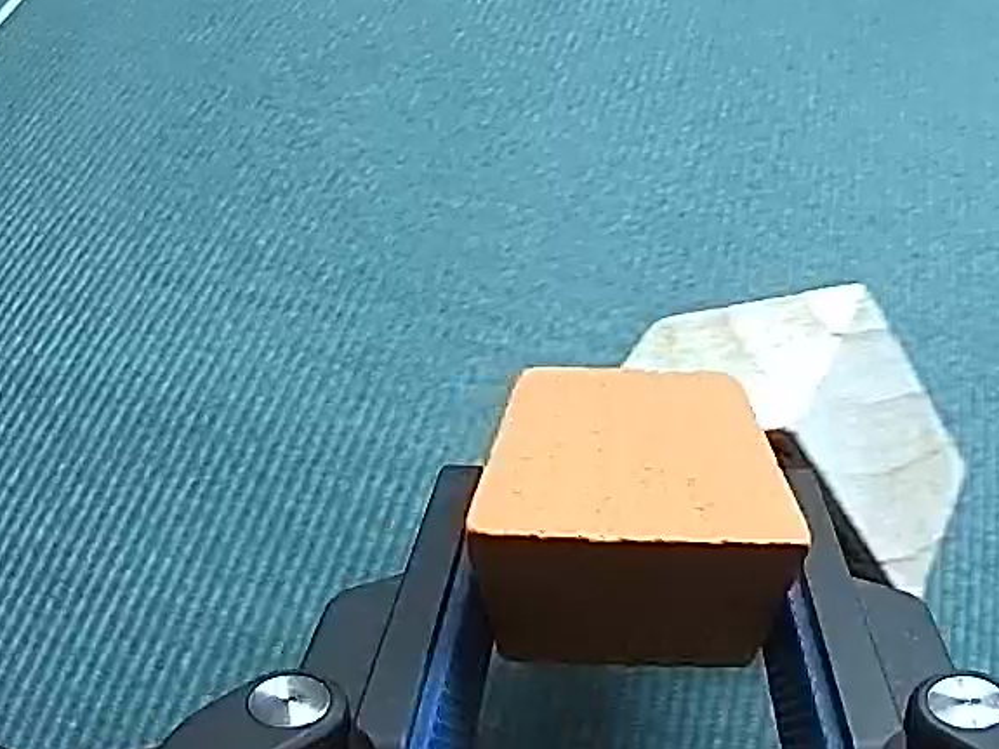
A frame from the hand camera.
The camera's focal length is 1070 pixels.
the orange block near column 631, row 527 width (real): 3.0 cm.
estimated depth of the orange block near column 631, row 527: 9.2 cm.
